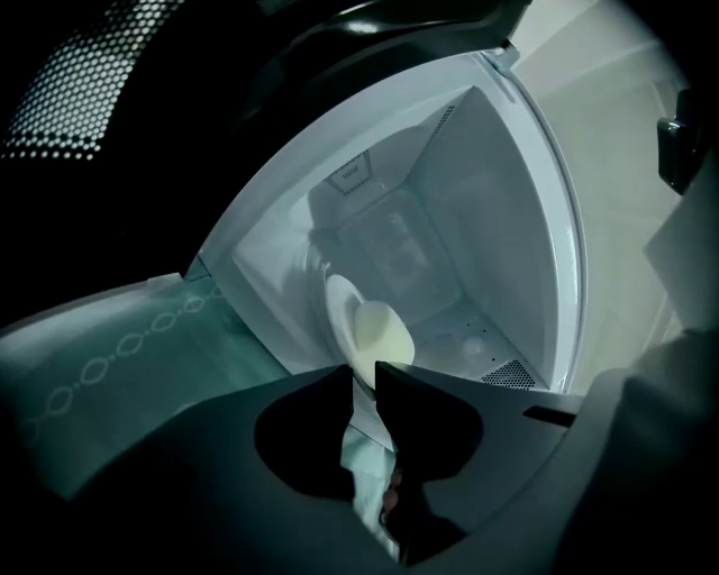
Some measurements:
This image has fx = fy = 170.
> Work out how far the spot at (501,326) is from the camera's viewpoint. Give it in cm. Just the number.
22.8
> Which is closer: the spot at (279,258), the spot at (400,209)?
spot at (279,258)
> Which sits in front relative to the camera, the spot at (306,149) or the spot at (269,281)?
spot at (306,149)
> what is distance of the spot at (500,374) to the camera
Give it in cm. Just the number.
17.9
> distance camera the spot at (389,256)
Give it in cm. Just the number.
34.5
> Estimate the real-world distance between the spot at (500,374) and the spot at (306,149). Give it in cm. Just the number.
30.9
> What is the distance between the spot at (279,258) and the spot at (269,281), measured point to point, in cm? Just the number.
2.4
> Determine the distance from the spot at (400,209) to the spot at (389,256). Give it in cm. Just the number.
9.8
